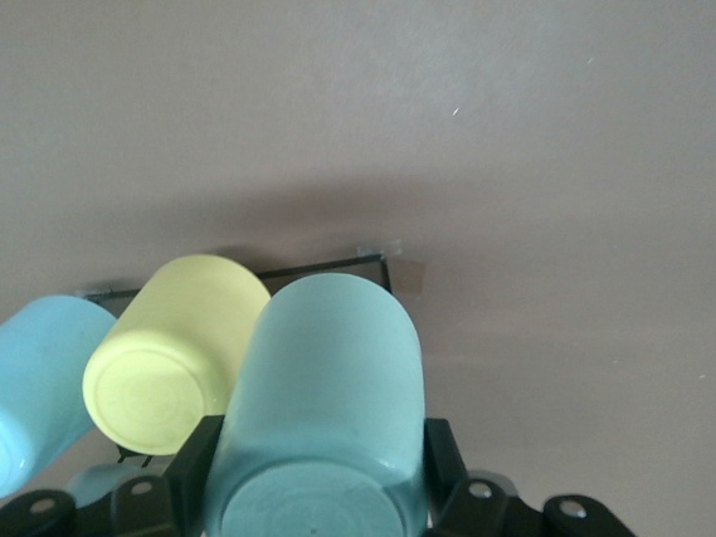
The depth of the spot at pixel x=481, y=418 is 14.9 inches.
Measured from the camera, the spot at pixel x=424, y=450 is 5.5 inches away.
The depth of the spot at pixel x=118, y=94 is 12.5 inches.
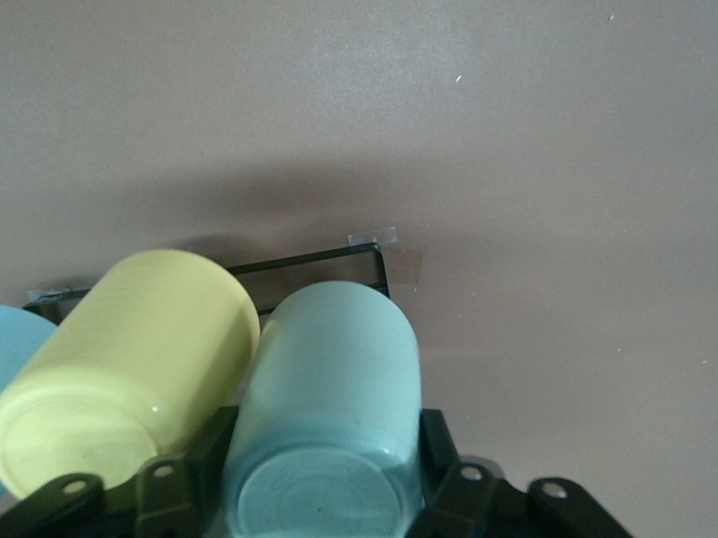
The depth of the spot at pixel x=228, y=507 is 4.9 inches.
Measured from the camera, the spot at pixel x=63, y=480 is 4.2 inches away.
The depth of the spot at pixel x=254, y=131 is 9.9 inches.
